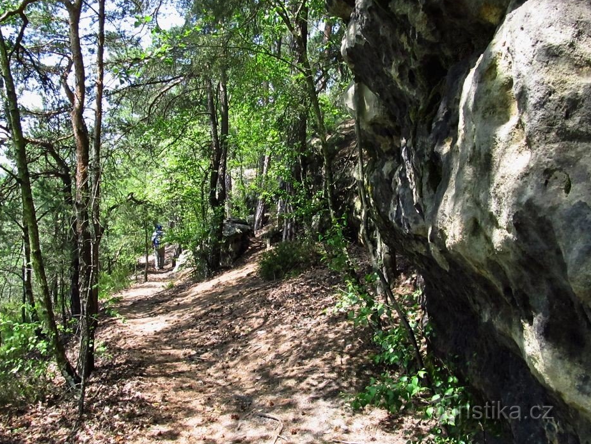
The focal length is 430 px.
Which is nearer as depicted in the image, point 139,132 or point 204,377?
point 204,377

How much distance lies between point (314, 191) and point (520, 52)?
10.4 metres

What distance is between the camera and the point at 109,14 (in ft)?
27.4

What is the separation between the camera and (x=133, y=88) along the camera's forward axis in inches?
377

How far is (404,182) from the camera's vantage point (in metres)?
4.22

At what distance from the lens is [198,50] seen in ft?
28.6

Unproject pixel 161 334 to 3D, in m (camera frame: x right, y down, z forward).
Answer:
(-2.87, 2.41, 9.09)

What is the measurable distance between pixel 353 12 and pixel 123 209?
18.9 feet

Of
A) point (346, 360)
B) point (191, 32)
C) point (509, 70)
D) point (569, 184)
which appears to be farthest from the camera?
point (191, 32)

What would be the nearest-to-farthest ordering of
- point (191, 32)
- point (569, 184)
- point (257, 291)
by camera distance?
point (569, 184) → point (191, 32) → point (257, 291)

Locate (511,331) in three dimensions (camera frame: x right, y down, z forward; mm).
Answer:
(1349, 685, 2721)

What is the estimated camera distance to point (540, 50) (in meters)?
2.08

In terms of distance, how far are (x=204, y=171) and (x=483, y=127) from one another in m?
14.0

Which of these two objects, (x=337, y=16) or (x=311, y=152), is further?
(x=311, y=152)

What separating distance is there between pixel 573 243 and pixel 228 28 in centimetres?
864

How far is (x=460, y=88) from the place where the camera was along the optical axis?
3.08 metres

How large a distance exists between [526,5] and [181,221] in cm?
1645

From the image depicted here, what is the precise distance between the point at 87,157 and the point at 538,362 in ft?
22.0

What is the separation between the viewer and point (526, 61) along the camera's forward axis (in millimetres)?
2141

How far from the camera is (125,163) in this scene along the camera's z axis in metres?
9.40

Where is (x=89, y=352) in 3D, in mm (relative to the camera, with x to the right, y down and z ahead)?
(-3100, 1960, 6344)

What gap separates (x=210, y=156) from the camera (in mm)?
15675
